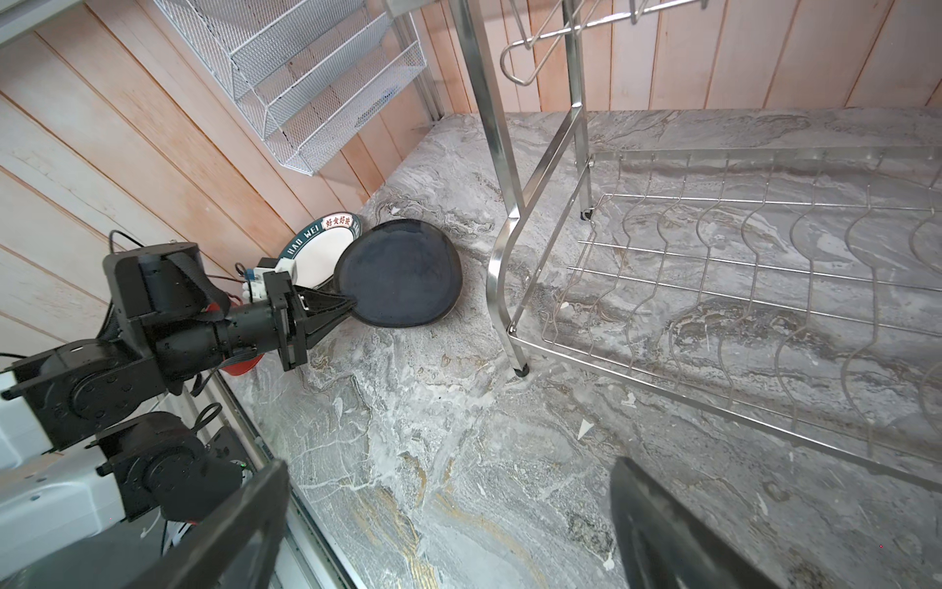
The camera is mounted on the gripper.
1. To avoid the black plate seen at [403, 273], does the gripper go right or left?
Right.
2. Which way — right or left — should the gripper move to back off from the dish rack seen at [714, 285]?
Left.
